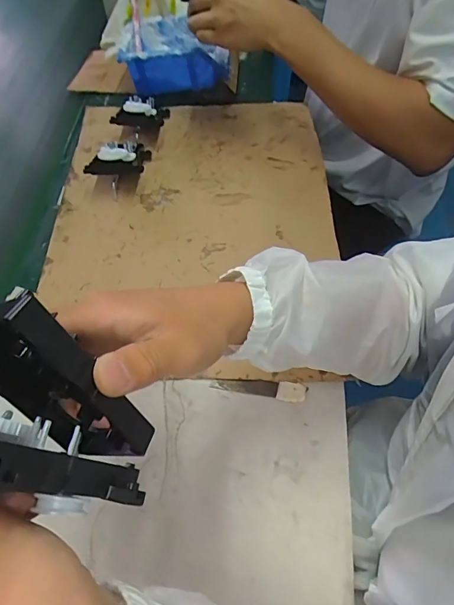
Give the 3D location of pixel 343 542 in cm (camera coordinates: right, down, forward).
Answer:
(10.1, 21.0, 35.4)

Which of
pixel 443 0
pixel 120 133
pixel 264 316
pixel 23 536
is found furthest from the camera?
pixel 120 133

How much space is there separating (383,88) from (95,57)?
0.66 meters

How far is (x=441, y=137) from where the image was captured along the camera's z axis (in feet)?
1.66

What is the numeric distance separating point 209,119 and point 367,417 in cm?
55.9

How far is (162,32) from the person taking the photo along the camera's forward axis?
31.20 inches

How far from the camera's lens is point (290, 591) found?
1.086 feet

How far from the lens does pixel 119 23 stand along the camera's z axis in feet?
2.89

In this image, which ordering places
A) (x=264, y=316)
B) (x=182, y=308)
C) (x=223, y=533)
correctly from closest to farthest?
(x=182, y=308)
(x=264, y=316)
(x=223, y=533)

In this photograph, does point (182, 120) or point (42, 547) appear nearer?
point (42, 547)

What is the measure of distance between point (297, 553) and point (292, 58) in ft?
1.88

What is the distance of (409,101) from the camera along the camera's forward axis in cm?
49.5

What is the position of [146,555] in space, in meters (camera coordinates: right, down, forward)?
(-0.069, 0.216, 0.347)

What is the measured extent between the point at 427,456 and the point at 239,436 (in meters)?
0.17

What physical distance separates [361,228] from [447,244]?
1.484 ft

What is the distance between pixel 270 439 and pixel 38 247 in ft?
1.32

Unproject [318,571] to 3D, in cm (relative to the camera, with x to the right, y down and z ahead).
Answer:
(7.7, 22.6, 33.9)

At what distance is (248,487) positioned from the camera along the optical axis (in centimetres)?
37.9

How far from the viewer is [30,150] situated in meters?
0.77

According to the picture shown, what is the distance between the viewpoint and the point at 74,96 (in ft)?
2.66

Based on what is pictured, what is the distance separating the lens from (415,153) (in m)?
0.53

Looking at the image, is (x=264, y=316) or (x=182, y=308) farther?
(x=264, y=316)
